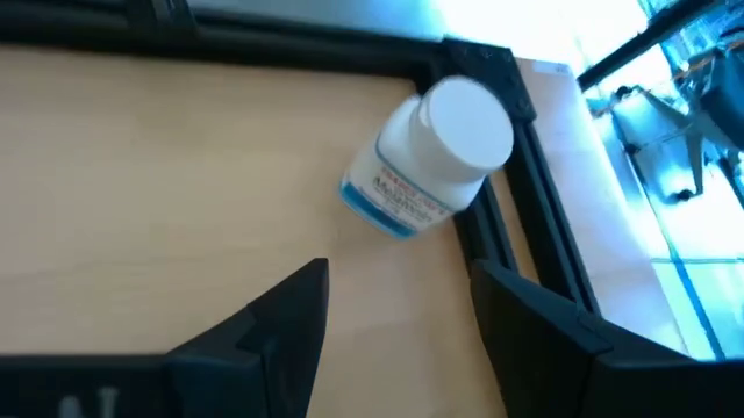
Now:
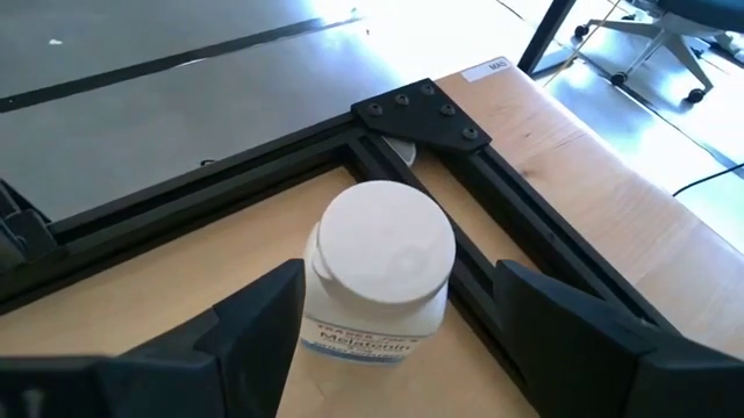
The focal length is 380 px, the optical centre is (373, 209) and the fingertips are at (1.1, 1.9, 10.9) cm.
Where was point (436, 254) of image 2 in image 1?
[499, 151]
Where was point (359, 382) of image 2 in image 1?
[366, 240]
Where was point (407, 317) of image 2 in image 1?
[457, 184]
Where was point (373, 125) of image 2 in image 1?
[456, 61]
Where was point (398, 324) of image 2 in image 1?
[443, 189]
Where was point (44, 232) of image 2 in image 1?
[188, 10]
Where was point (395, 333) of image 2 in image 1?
[436, 197]
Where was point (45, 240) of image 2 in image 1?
[189, 16]
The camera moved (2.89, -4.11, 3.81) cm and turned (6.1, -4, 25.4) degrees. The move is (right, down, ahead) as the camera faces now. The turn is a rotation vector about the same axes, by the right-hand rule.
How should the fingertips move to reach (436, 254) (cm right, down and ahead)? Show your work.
In image 1: (499, 151)
Lens distortion: small
Corrected for the turn = (499, 151) rotated by (-6.1, 4, -25.4) degrees = (497, 135)
Disparity in y = 135 − 254 = -119 px
Pixels from centre = 135 − 209 = -74 px
Depth = (focal length × move down − pixels from centre × move ahead) ÷ disparity = (380 × (-4.11) − (-74) × 3.81) ÷ (-119) = (-1561.8 − (-281.94)) ÷ (-119) = -1279.86 ÷ (-119) = 10.8 cm
Right of the camera = (x − centre x) × depth ÷ focal length = (436 − 373) × 10.8 ÷ 380 = 1.8 cm
Down from the camera = (y − centre y) × depth ÷ focal length = (254 − 209) × 10.8 ÷ 380 = 1.3 cm
Offset = (right, down, depth) − fingertips = (1.8, 1.3, 10.8) − (1.1, 1.9, 10.9) = (0.7, -0.6, -0.1) cm
Between the fingers? yes
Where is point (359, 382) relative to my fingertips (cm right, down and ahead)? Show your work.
In image 1: (366, 240)
Lens distortion: small
Corrected for the turn = (366, 240) rotated by (-6.1, 4, -25.4) degrees = (415, 274)
Disparity in y = 274 − 382 = -108 px
Pixels from centre = 274 − 209 = 65 px
Depth = (focal length × move down − pixels from centre × move ahead) ÷ disparity = (380 × (-4.11) − 65 × 3.81) ÷ (-108) = (-1561.8 − 247.65) ÷ (-108) = -1809.45 ÷ (-108) = 16.8 cm
Right of the camera = (x − centre x) × depth ÷ focal length = (359 − 373) × 16.8 ÷ 380 = -0.6 cm
Down from the camera = (y − centre y) × depth ÷ focal length = (382 − 209) × 16.8 ÷ 380 = 7.6 cm
Offset = (right, down, depth) − fingertips = (-0.6, 7.6, 16.8) − (1.1, 1.9, 10.9) = (-1.7, 5.7, 5.9) cm
Between the fingers? no
